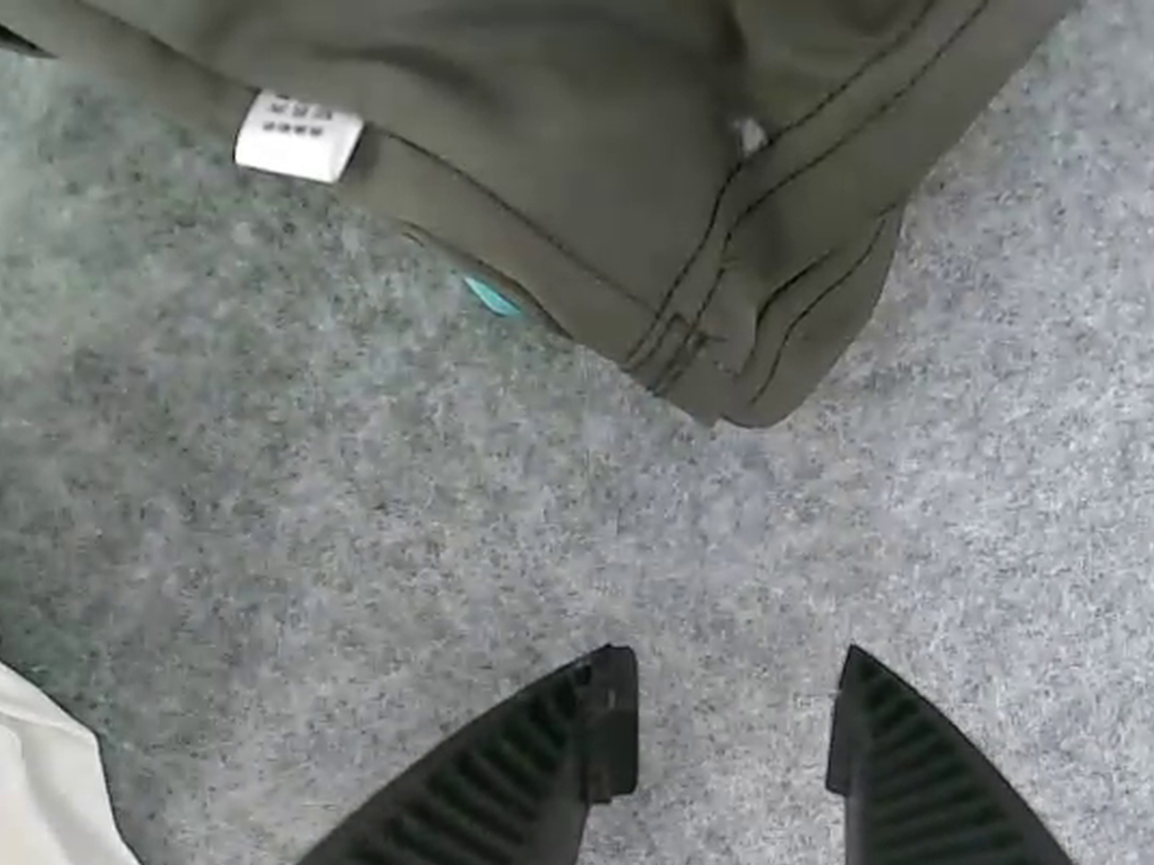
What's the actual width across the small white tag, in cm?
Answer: 1.1 cm
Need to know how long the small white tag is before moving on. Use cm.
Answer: 1.6 cm
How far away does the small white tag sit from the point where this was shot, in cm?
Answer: 13.8 cm
